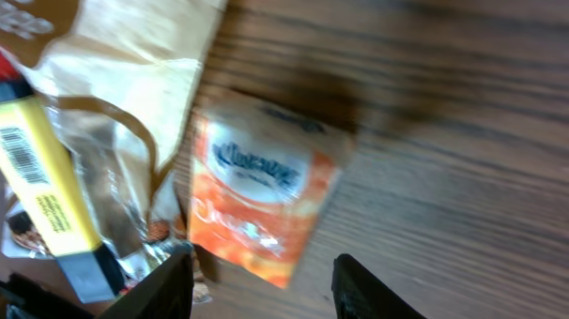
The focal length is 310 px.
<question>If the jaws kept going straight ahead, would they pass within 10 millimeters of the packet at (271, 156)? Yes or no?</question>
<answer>no</answer>
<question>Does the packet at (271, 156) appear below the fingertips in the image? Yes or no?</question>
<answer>no</answer>
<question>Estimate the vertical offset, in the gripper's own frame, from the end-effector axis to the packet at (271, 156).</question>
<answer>1.2 inches up</answer>
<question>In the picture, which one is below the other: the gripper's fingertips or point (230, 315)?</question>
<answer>point (230, 315)</answer>
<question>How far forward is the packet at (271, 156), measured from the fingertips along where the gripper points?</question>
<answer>0.7 inches</answer>
